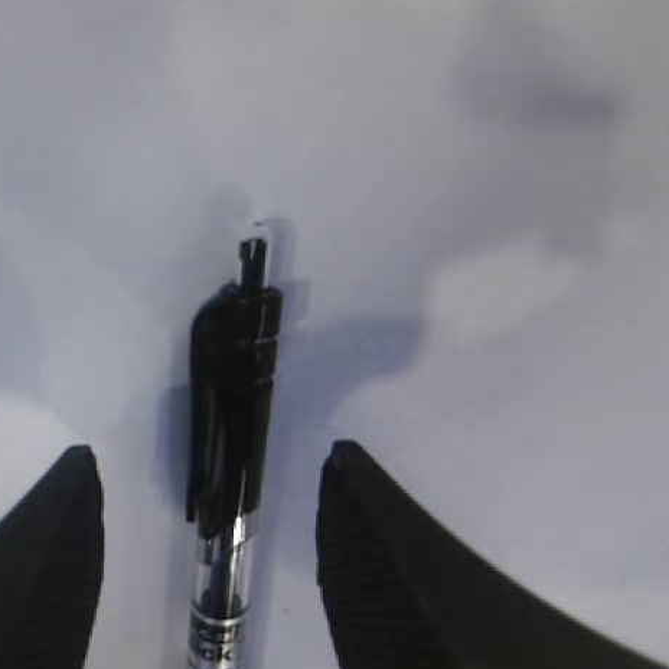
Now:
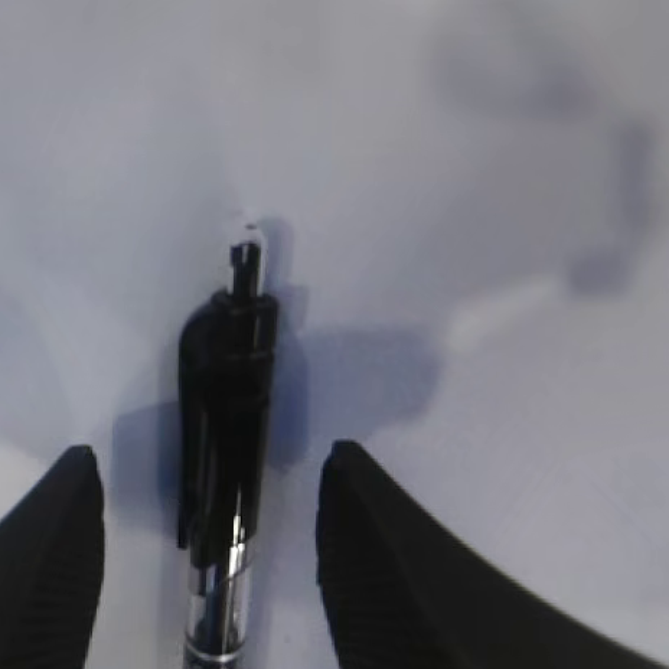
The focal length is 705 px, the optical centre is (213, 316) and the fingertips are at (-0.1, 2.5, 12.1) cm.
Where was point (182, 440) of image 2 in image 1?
[192, 420]
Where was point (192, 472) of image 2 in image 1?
[201, 451]
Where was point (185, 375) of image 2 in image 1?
[196, 361]
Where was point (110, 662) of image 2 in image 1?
[121, 629]
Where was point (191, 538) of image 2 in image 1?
[198, 513]
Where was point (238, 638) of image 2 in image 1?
[241, 604]
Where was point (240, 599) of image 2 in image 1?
[243, 568]
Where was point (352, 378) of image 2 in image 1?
[349, 363]
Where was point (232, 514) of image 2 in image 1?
[237, 491]
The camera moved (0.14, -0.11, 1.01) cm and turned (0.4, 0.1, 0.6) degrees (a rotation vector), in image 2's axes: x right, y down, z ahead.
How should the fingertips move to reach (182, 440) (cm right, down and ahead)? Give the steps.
Same point in image 1: (192, 420)
Lens distortion: small
Without the rotation = (192, 420) rotated by (-0.4, -0.1, -0.6) degrees = (192, 425)
Parallax in y = 425 − 440 = -15 px
Pixels from centre = 425 − 316 = 109 px
Depth = (focal length × move down − pixels from centre × move ahead) ÷ parallax = (705 × (-0.11) − 109 × 1.01) ÷ (-15) = (-77.55 − 110.09) ÷ (-15) = -187.64 ÷ (-15) = 12.5 cm
Right of the camera = (x − centre x) × depth ÷ focal length = (182 − 213) × 12.5 ÷ 705 = -0.5 cm
Down from the camera = (y − centre y) × depth ÷ focal length = (440 − 316) × 12.5 ÷ 705 = 2.2 cm
From the fingertips = (right, down, depth) − fingertips = (-0.5, 2.2, 12.5) − (-0.1, 2.5, 12.1) = (-0.4, -0.3, 0.4) cm
Between the fingers? maybe
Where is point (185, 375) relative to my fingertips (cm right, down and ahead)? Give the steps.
Same point in image 1: (196, 361)
Lens distortion: small
Without the rotation = (196, 361) rotated by (-0.4, -0.1, -0.6) degrees = (195, 366)
Parallax in x = 195 − 185 = 10 px
Pixels from centre = 195 − 213 = -18 px
Depth = (focal length × move right − pixels from centre × move ahead) ÷ parallax = (705 × 0.14 − (-18) × 1.01) ÷ 10 = (98.7 − (-18.18)) ÷ 10 = 116.88 ÷ 10 = 11.7 cm
Right of the camera = (x − centre x) × depth ÷ focal length = (185 − 213) × 11.7 ÷ 705 = -0.5 cm
Down from the camera = (y − centre y) × depth ÷ focal length = (375 − 316) × 11.7 ÷ 705 = 1.0 cm
From the fingertips = (right, down, depth) − fingertips = (-0.5, 1.0, 11.7) − (-0.1, 2.5, 12.1) = (-0.4, -1.5, -0.4) cm
Between the fingers? maybe
